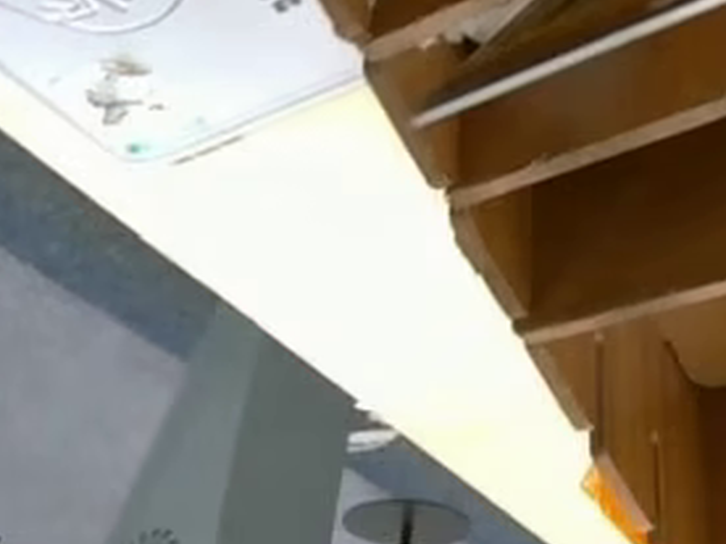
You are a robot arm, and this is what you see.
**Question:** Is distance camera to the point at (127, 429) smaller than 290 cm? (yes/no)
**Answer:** yes

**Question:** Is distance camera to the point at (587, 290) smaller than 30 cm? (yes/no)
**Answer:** yes

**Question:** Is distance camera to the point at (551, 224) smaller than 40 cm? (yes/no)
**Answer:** yes

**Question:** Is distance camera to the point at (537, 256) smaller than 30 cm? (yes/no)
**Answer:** yes

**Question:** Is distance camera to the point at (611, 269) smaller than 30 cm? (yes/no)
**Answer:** yes

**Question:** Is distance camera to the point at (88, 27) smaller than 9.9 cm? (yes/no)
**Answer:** no

